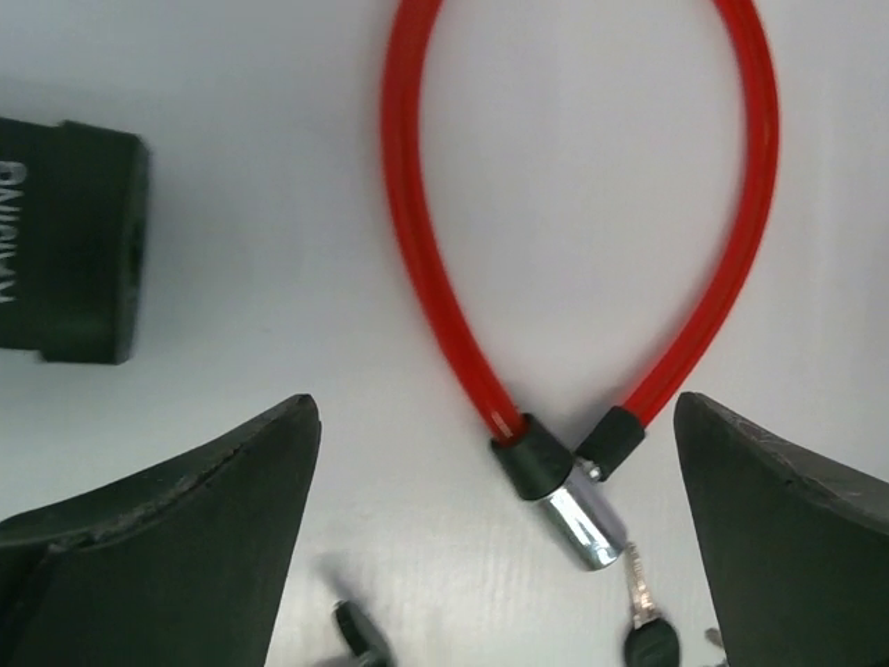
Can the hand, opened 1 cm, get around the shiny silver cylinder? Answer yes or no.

No

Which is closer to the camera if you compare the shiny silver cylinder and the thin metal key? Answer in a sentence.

That's the shiny silver cylinder.

